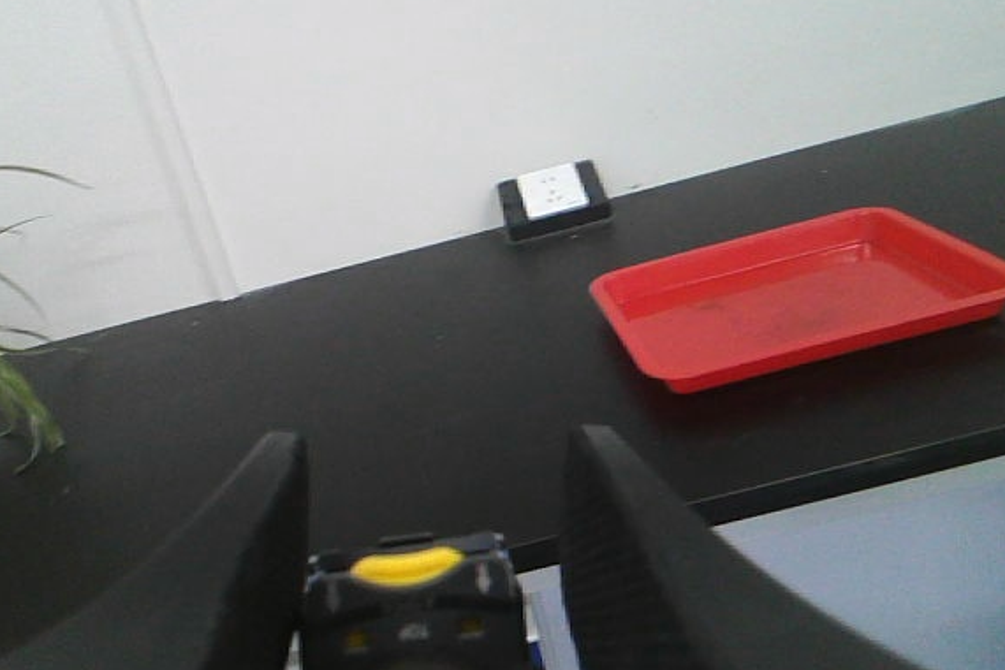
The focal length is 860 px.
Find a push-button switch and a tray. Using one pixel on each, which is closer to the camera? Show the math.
Push-button switch: at (412, 605), depth ≈ 10.4 cm
Tray: at (814, 284), depth ≈ 87.9 cm
Depths: 10.4 < 87.9
Answer: push-button switch
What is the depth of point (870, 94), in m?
1.285
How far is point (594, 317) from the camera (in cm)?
93.3
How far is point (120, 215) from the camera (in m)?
1.281
